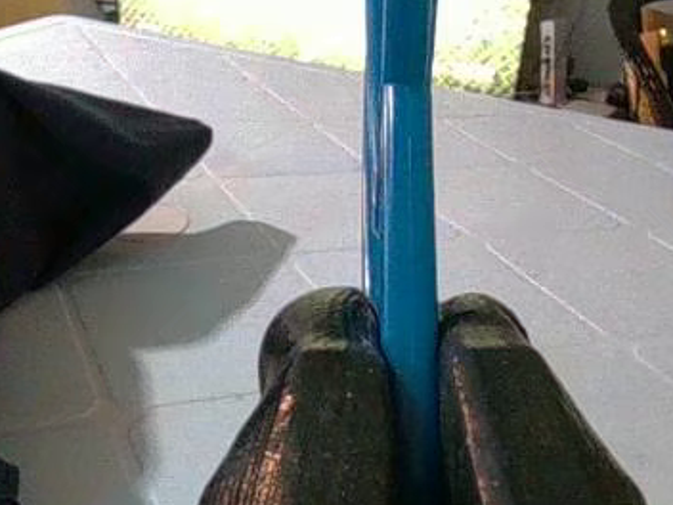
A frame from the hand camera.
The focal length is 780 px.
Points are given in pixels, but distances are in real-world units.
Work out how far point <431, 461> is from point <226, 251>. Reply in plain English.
Close to 34.4 centimeters.
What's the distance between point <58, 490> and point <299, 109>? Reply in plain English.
I get 43.0 centimeters.
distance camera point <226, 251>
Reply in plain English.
That's 40.9 centimeters.
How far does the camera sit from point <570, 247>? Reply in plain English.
About 44.5 centimeters from the camera.
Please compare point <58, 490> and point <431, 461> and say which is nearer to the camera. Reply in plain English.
I'd say point <431, 461>.
